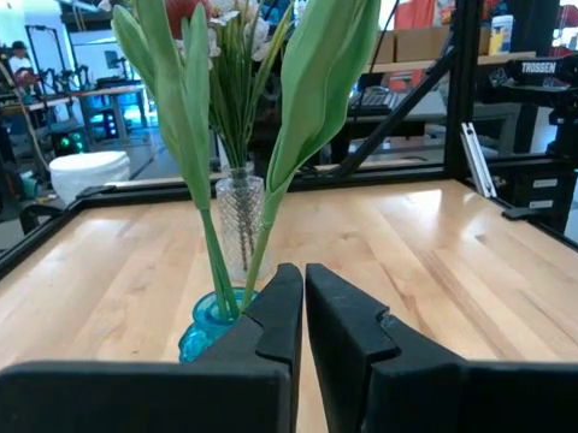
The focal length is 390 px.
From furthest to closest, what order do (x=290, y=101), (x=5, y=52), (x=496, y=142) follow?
(x=5, y=52) → (x=496, y=142) → (x=290, y=101)

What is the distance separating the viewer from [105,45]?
468.2 centimetres

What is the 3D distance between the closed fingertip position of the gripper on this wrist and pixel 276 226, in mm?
500

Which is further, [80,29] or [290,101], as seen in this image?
[80,29]

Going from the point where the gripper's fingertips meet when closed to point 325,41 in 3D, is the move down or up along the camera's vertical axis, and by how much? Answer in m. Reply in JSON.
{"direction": "up", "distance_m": 0.075}

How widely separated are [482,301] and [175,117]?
364 mm

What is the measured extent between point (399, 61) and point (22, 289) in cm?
272.8

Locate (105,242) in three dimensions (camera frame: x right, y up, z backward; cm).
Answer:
(-28.4, -4.0, -58.7)

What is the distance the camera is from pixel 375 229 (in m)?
0.58

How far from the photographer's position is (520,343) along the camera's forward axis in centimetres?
34.3

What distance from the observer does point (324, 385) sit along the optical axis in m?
0.09

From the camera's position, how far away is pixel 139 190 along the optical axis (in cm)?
79.7

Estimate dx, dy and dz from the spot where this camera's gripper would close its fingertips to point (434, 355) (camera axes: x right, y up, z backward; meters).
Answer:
(0.018, -0.001, 0.049)

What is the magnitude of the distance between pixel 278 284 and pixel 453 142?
0.75 m

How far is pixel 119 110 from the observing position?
4.71 metres

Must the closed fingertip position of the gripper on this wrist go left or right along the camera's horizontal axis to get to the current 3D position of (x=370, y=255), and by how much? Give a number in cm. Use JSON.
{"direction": "right", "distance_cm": 9.9}

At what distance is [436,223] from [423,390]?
0.58 metres

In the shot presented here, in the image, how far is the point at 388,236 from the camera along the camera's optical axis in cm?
55.5

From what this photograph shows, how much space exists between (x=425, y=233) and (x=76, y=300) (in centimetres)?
46.0

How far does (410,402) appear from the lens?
0.05m

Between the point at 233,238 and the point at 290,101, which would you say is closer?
the point at 290,101

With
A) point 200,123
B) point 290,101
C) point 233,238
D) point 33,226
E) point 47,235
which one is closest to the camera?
point 290,101

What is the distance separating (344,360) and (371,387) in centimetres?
1.3

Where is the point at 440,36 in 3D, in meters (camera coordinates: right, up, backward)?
(0.989, 1.183, -2.615)

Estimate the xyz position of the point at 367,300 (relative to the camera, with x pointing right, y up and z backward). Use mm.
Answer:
(16, -17, -82)

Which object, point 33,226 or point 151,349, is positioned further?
point 33,226

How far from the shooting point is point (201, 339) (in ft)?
0.58
